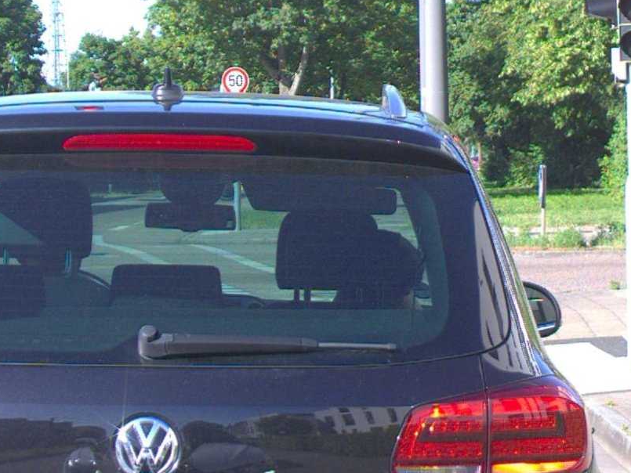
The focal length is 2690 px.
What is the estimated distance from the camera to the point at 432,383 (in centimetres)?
481

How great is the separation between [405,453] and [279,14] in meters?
63.2

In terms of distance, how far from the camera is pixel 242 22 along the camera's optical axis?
2678 inches

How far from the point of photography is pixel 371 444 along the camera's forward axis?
4.77 metres

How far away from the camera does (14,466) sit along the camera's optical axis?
4691 mm

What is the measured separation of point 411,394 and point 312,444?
197 mm

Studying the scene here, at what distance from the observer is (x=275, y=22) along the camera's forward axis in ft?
222

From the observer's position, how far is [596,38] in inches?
1949

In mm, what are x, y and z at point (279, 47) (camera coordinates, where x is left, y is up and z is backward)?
(932, 4826, -68983)

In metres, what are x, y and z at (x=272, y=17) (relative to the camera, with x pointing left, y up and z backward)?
(1.08, 5.47, -67.38)

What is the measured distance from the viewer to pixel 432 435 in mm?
4725

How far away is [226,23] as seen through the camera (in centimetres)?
7353

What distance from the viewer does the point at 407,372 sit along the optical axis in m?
4.75

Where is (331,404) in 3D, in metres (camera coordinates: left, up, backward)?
(-0.03, -0.29, -4.73)
